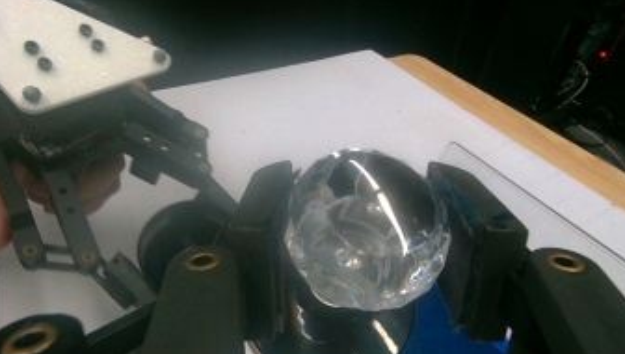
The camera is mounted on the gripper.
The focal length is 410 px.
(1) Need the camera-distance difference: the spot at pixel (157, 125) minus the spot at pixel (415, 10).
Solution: around -126.7 cm
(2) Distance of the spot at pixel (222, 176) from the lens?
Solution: around 38.2 cm
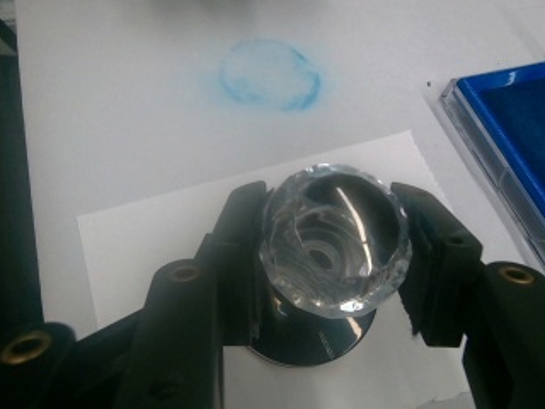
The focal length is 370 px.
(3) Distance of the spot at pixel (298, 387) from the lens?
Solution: around 12.3 cm
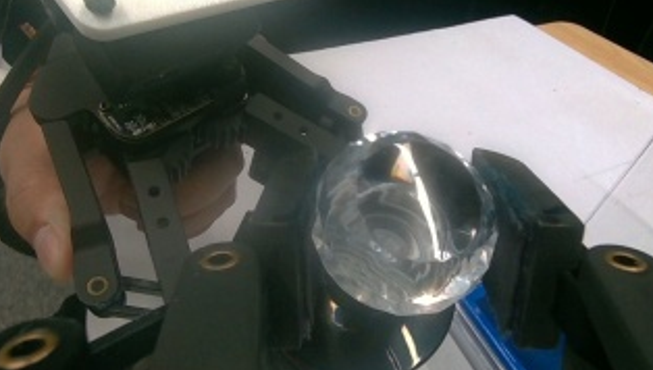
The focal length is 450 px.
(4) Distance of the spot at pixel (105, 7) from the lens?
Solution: around 9.2 cm
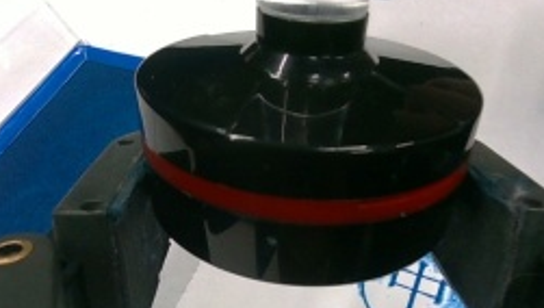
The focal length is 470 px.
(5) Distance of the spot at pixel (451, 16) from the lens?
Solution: around 26.5 cm
